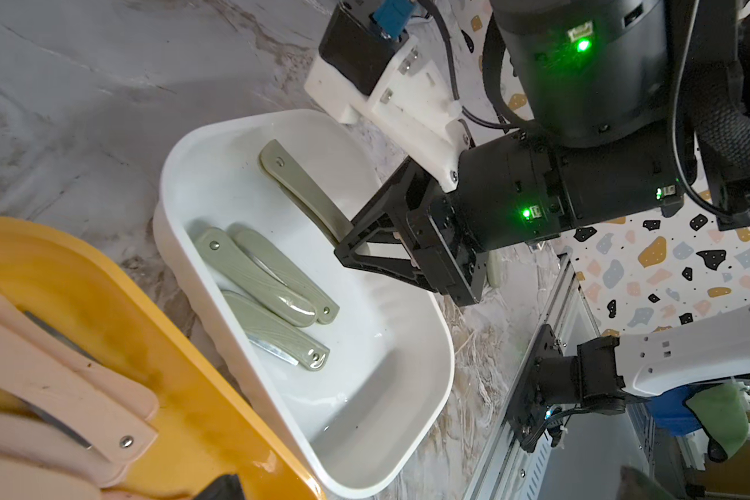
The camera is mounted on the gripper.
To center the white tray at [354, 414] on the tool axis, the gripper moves 65mm to the left and 160mm down.
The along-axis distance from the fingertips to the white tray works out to 179mm.
